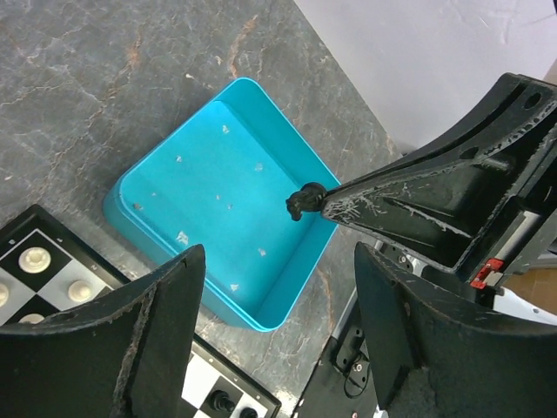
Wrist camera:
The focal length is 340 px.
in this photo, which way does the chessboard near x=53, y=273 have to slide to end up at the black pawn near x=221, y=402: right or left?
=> Right
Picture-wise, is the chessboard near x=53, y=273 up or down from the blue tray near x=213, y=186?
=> Down
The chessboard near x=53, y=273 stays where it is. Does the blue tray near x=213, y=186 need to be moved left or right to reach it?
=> Left
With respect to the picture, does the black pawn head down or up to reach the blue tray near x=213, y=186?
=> Up
